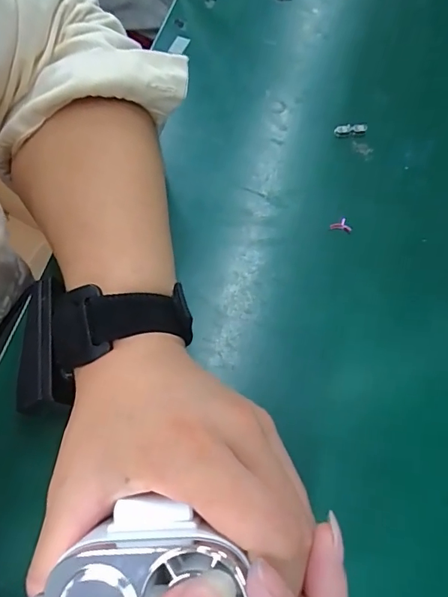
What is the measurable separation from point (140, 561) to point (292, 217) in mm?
237

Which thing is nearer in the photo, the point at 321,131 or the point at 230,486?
the point at 230,486

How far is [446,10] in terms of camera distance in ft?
1.371

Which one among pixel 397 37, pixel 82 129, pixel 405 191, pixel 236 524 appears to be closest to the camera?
pixel 236 524

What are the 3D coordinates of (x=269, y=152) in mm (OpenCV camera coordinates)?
(34, -110, 341)

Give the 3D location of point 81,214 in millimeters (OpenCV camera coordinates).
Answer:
(-71, -42, 226)

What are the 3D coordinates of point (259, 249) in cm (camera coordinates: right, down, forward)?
(2.4, -3.3, 30.7)

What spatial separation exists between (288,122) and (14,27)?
0.656 ft

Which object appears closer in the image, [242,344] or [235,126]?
[242,344]

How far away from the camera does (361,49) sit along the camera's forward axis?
0.390m

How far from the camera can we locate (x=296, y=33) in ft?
1.295

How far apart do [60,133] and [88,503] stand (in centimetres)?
18.6

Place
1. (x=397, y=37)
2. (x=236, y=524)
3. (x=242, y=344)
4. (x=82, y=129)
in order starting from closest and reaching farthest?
(x=236, y=524) → (x=82, y=129) → (x=242, y=344) → (x=397, y=37)

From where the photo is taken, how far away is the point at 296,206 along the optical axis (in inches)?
12.77

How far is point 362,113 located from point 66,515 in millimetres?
339

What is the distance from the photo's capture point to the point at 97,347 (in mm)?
198

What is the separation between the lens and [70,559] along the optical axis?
145 mm

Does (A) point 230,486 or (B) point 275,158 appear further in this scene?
(B) point 275,158

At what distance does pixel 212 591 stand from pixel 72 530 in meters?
0.060

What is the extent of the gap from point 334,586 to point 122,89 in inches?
9.82

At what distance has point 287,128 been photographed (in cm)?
35.0

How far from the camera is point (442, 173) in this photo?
1.134 ft

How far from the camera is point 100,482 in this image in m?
0.164
